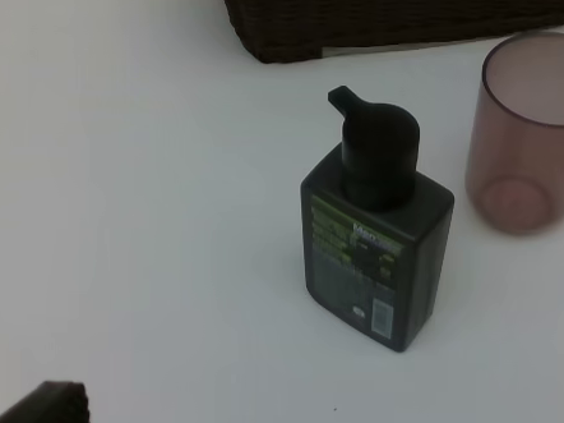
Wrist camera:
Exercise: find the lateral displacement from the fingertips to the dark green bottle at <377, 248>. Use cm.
2.3 cm to the right
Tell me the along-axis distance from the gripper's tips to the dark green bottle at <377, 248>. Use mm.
199 mm
